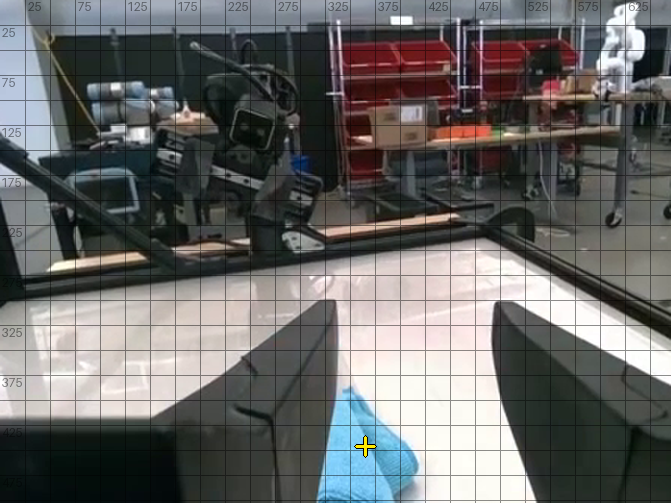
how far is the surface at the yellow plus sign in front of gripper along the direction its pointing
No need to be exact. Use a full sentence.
Moving straight along its axis, the tool tip reaches the level of the surface at the yellow plus sign after 0.15 m.

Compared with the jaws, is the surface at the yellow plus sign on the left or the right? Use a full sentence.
Compared with the jaws, the surface at the yellow plus sign is off to the left.

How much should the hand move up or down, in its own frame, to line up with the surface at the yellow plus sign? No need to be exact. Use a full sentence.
In the eye-in-hand camera, the up/down gap between the gripper's aim and the surface at the yellow plus sign is 0.18 m down.

